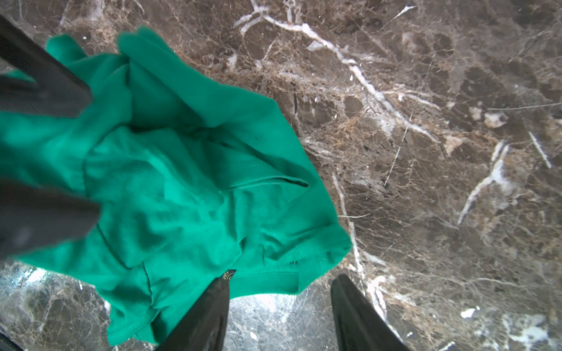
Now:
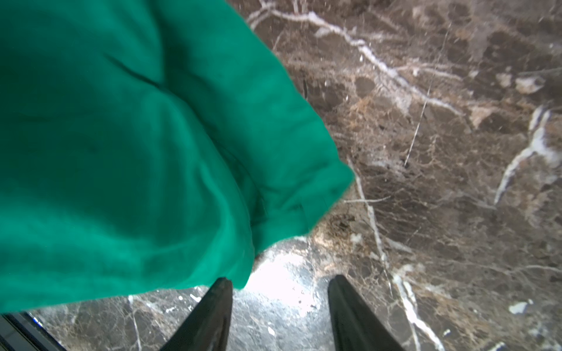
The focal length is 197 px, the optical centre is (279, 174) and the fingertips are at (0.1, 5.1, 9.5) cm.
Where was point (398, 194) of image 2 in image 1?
[376, 212]
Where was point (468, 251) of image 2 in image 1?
[432, 265]
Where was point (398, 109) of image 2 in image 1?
[382, 132]
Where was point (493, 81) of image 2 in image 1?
[467, 113]
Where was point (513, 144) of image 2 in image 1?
[477, 172]
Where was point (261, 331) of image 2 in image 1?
[243, 336]
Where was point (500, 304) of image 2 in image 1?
[454, 310]
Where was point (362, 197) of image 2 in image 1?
[344, 213]
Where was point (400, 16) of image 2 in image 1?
[391, 40]
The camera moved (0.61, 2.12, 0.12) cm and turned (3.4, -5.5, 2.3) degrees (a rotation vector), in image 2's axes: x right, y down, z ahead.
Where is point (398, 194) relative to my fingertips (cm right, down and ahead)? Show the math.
Match in image 1: (376, 212)
Lens distortion: small
Corrected for the turn = (376, 212) rotated by (-3.4, 5.5, -2.3) degrees = (404, 222)
Shift in y = 222 - 194 = 28 px
Pixels from centre = 222 - 174 = 48 px
Depth = (focal length * move down - pixels from centre * move ahead) / shift = (197 * 2.12 - 48 * 0.12) / 28 = (417.64 - 5.76) / 28 = 411.88 / 28 = 14.7 cm
Right of the camera = (x - centre x) * depth / focal length = (398 - 279) * 14.7 / 197 = 8.9 cm
Down from the camera = (y - centre y) * depth / focal length = (194 - 174) * 14.7 / 197 = 1.5 cm
From the fingertips = (right, down, depth) - fingertips = (8.9, 1.5, 14.7) - (0.1, 5.1, 9.5) = (8.8, -3.6, 5.2) cm
If I closed now, would that point be between the fingertips? no
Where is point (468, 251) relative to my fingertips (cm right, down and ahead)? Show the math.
Match in image 1: (432, 265)
Lens distortion: small
Corrected for the turn = (432, 265) rotated by (-3.4, 5.5, -2.3) degrees = (475, 281)
Shift in y = 281 - 251 = 30 px
Pixels from centre = 281 - 174 = 107 px
Depth = (focal length * move down - pixels from centre * move ahead) / shift = (197 * 2.12 - 107 * 0.12) / 30 = (417.64 - 12.84) / 30 = 404.8 / 30 = 13.5 cm
Right of the camera ≈ 13.0 cm
Down from the camera ≈ 5.0 cm
From the fingertips = (right, down, depth) - fingertips = (13.0, 5.0, 13.5) - (0.1, 5.1, 9.5) = (12.9, -0.1, 4.0) cm
If I closed now, would that point be between the fingertips? no
